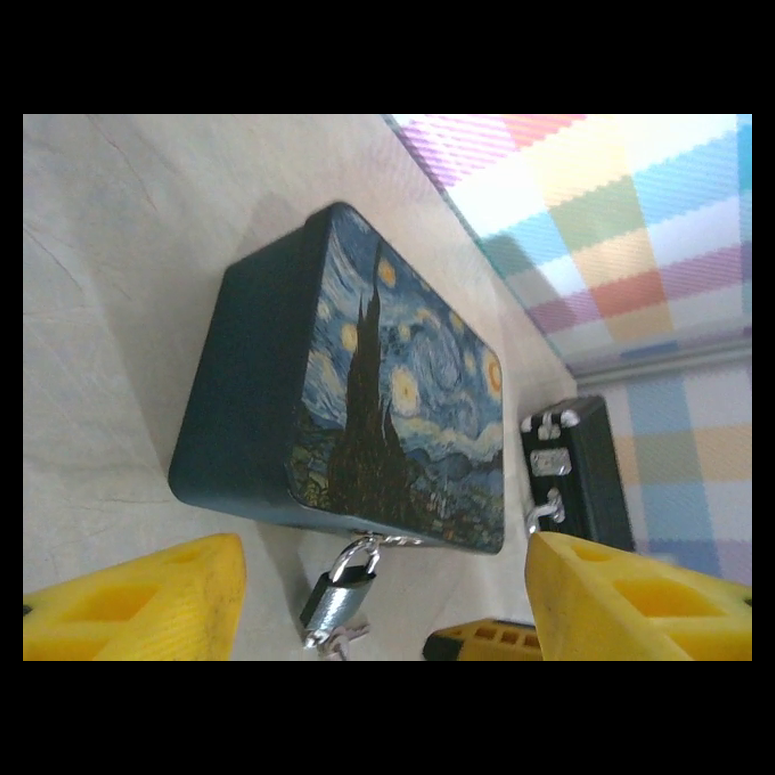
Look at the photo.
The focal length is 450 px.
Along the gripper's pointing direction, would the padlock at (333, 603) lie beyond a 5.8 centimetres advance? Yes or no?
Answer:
Yes.
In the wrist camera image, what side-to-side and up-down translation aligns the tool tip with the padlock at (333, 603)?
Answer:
Left 2 centimetres / down 11 centimetres.
